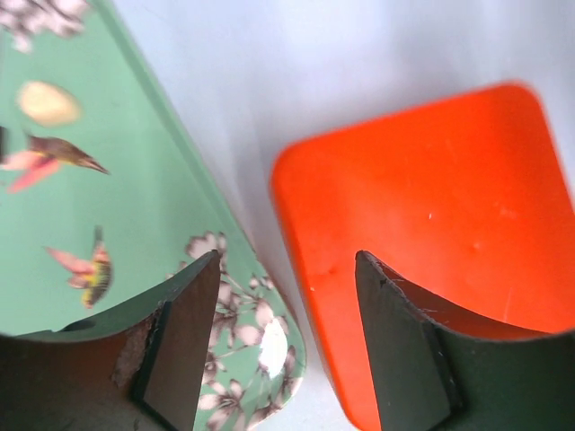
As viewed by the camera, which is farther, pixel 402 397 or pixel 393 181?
pixel 393 181

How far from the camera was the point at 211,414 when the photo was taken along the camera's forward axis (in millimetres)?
254

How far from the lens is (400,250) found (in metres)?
0.21

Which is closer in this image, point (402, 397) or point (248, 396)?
point (402, 397)

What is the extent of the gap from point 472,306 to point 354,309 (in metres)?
0.07

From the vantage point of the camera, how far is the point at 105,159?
9.95 inches

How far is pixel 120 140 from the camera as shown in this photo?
0.25 metres

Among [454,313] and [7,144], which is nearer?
[454,313]

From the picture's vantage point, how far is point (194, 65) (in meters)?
0.27

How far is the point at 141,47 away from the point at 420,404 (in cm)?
28.7

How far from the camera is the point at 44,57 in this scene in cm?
25.1

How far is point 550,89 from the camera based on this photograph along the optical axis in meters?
0.29

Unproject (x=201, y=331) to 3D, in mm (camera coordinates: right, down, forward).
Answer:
(-31, 39, 121)

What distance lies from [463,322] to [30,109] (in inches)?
11.16

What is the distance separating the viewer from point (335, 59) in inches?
10.91

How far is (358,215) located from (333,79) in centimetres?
12.8

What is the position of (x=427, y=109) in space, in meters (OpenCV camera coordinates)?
(0.083, -0.066, 0.212)

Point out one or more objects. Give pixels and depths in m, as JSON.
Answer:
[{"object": "box", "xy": [431, 197], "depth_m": 0.211}, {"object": "tray", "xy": [135, 197], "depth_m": 0.254}]
